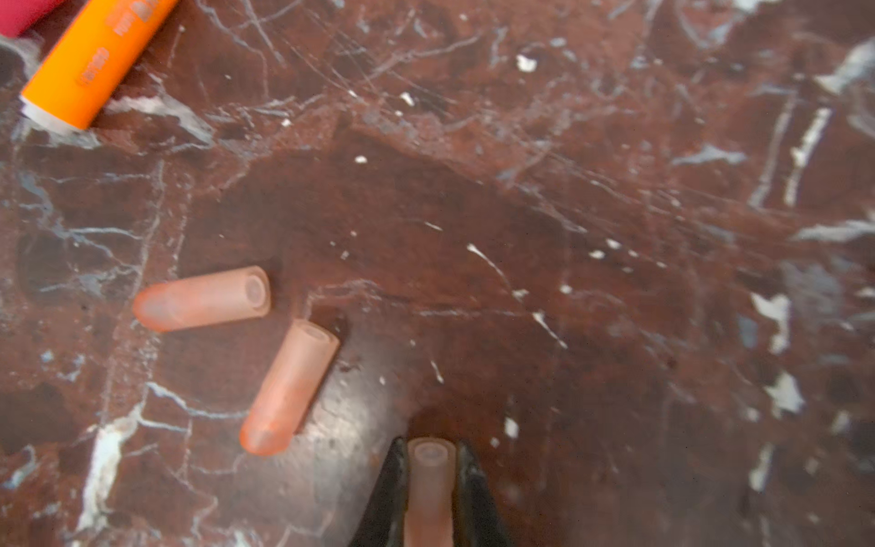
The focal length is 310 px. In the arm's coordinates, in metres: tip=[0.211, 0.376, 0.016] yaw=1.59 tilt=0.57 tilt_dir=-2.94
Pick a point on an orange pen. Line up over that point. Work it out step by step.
Orange pen: pixel (86, 65)
Where the gripper would land: (423, 449)
Gap right in the picture ≈ -0.115 m
Gap up in the picture ≈ 0.119 m
Picture right, in the arm's axes = (cos(yaw), sin(yaw)) = (cos(1.59), sin(1.59)) = (-0.019, 1.000)
Picture up, in the arm's axes = (-sin(yaw), cos(yaw)) = (-1.000, -0.019)
Move = gap right * picture right + gap up * picture up = -0.115 * (-0.019, 1.000) + 0.119 * (-1.000, -0.019) = (-0.117, -0.117) m
Goal = tip + move = (0.211, 0.376) + (-0.117, -0.117) = (0.094, 0.259) m
Length of the move = sqrt((-0.117)^2 + (-0.117)^2) = 0.165 m
Already lined up (within 0.02 m)? 0.165 >= 0.02, so no
